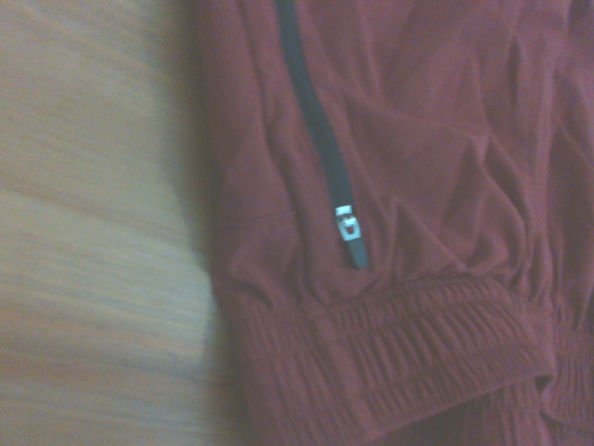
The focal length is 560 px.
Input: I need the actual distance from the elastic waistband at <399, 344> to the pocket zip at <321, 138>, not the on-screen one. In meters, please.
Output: 0.076m
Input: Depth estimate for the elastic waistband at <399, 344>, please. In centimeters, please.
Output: 19.4cm
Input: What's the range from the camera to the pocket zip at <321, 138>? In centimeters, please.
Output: 19.2cm
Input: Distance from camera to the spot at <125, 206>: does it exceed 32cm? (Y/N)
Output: N
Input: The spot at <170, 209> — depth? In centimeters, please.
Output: 17.7cm
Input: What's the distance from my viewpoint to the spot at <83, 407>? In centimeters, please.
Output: 15.6cm
